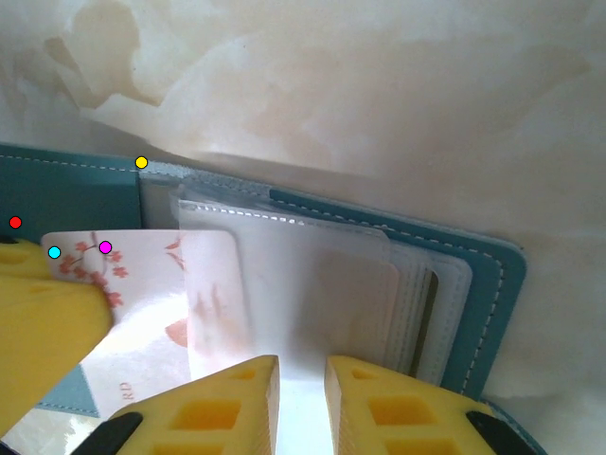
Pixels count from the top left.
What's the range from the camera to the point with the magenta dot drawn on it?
Approx. 10 centimeters.
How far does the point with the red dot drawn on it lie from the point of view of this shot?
Approx. 11 centimeters.
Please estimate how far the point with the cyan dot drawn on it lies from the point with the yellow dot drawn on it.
Approx. 3 centimeters.
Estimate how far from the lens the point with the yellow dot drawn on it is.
Approx. 10 centimeters.
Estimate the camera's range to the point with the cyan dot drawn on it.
Approx. 10 centimeters.
